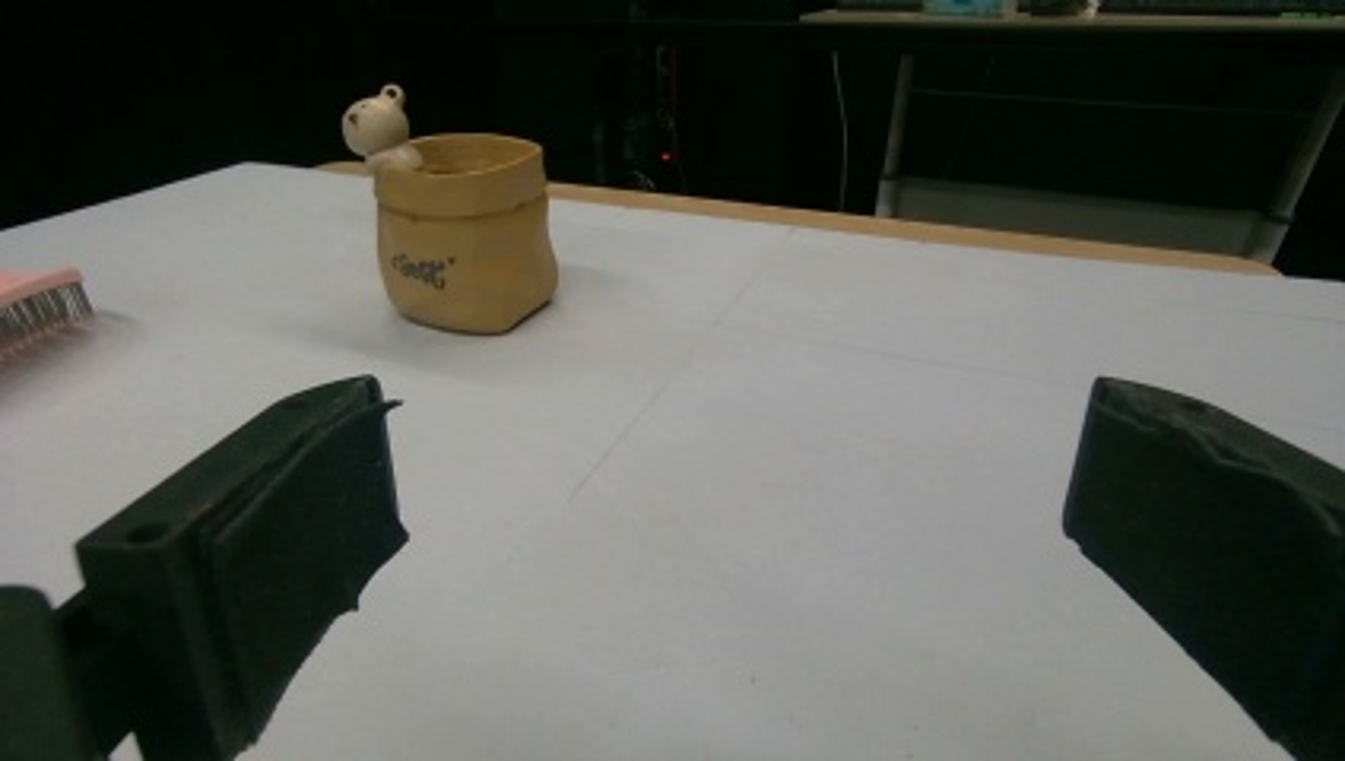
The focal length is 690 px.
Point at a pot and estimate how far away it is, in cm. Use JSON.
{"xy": [464, 239], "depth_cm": 29.8}
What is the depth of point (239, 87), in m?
1.256
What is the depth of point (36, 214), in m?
1.034
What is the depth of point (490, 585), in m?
0.194
